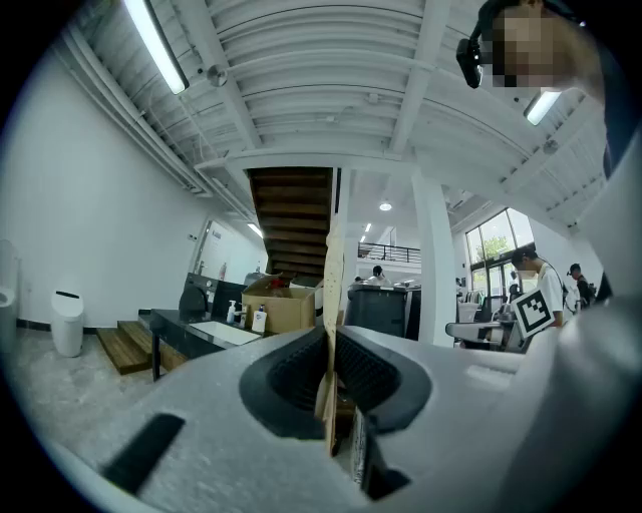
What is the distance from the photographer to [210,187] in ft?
7.051

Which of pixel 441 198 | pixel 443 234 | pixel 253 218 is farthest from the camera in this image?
pixel 253 218

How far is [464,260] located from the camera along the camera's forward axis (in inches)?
193.13

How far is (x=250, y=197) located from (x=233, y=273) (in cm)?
218.0

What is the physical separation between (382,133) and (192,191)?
3174 millimetres

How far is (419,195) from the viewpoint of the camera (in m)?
1.414

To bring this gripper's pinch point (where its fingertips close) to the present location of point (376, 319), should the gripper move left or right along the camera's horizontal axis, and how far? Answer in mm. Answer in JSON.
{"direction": "right", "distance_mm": 454}

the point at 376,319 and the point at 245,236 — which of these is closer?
the point at 376,319

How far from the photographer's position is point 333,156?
1.534 metres

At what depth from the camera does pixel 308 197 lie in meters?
2.194

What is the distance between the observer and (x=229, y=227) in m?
3.346

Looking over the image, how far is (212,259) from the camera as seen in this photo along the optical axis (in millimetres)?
2885

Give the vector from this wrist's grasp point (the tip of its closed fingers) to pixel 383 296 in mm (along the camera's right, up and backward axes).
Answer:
(533, -340, -1231)

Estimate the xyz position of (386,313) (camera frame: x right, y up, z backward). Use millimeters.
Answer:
(562, -547, -1296)

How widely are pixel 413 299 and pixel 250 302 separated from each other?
1596 mm

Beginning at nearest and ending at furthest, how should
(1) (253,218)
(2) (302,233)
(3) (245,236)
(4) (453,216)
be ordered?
(2) (302,233), (1) (253,218), (3) (245,236), (4) (453,216)

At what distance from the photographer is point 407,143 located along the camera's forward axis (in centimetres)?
145.4

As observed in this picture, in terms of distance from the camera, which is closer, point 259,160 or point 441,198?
point 441,198

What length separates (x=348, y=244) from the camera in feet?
9.012

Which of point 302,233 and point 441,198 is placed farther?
point 302,233

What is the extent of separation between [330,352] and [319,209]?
2.334m

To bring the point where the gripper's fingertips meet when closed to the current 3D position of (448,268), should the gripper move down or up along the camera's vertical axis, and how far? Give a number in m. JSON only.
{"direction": "down", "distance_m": 0.062}

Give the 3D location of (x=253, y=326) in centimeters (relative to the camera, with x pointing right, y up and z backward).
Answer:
(-52.1, -51.6, -96.2)

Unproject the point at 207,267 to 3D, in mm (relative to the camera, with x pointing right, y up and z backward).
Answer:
(-2554, -274, -2757)

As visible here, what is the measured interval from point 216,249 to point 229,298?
2.146 metres

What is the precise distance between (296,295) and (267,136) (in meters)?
1.985

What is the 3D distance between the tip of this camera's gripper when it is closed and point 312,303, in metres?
1.335
